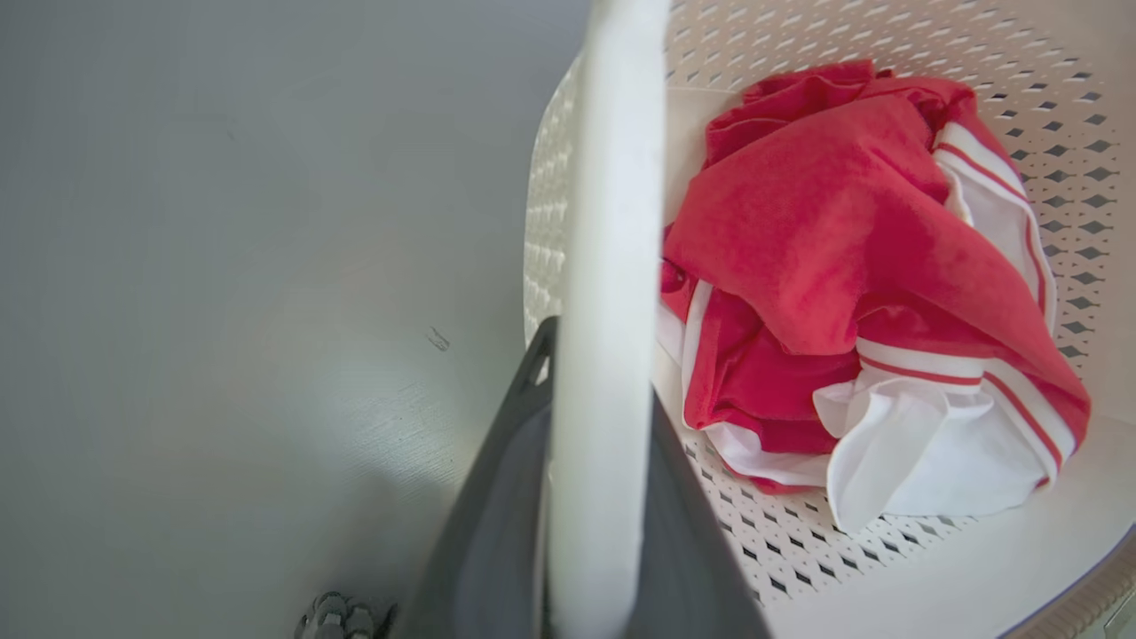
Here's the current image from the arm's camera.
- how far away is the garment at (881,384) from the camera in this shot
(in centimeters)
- The camera is 16.6cm from the garment at (881,384).
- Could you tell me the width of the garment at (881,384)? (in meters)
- 0.163m wide.
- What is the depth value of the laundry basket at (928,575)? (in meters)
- Close to 0.153m.
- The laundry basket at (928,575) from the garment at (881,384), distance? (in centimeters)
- ~7.2cm
